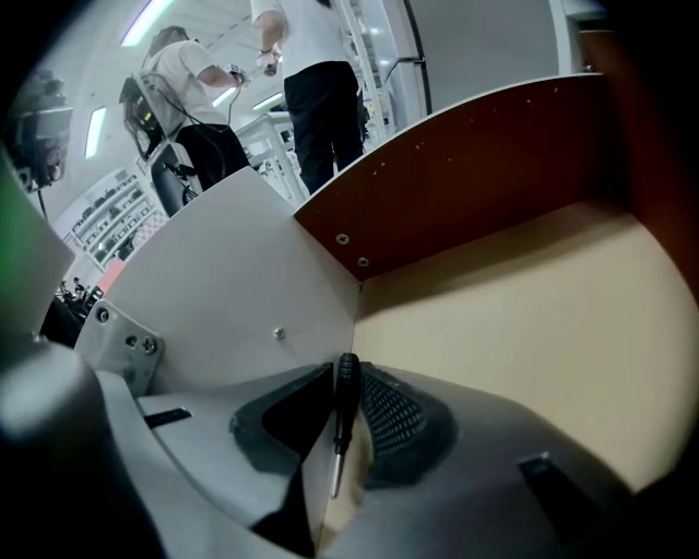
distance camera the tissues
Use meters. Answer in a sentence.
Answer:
I can't spot any tissues.
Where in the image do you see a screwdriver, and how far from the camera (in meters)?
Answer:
x=346, y=395, 0.101 m
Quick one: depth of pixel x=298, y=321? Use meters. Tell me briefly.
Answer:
About 0.109 m from the camera.
